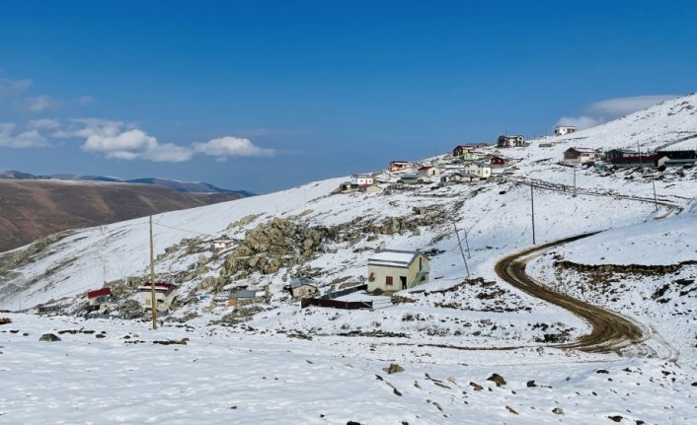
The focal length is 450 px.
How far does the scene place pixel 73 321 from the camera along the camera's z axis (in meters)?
27.9

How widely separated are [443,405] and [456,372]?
657 cm

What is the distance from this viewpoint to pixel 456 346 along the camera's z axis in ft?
103

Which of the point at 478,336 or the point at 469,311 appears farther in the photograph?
the point at 469,311

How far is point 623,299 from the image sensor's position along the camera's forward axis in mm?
40969

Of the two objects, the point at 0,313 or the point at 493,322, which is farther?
the point at 493,322

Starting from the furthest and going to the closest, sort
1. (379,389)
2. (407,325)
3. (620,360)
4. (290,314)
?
(290,314) → (407,325) → (620,360) → (379,389)

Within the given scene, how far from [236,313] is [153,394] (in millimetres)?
48957

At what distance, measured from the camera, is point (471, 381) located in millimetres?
19391

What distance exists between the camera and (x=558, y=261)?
53500mm

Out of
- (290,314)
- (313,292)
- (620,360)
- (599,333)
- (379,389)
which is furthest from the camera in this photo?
(313,292)

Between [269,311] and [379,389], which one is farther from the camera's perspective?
[269,311]

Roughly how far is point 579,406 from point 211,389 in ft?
45.2

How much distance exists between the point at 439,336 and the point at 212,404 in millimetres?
26534

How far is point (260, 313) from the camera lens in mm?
57812

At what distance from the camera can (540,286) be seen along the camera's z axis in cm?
4878

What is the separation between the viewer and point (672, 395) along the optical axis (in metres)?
19.6

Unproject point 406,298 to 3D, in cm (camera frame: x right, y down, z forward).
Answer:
(641, 954, 5047)

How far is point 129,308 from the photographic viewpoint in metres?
76.8

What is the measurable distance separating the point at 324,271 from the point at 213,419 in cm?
6612

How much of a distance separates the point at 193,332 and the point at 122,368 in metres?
10.9

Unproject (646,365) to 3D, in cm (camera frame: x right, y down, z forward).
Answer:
(1473, 757, 2250)

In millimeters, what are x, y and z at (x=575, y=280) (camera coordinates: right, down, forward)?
(23802, 7156, 47750)
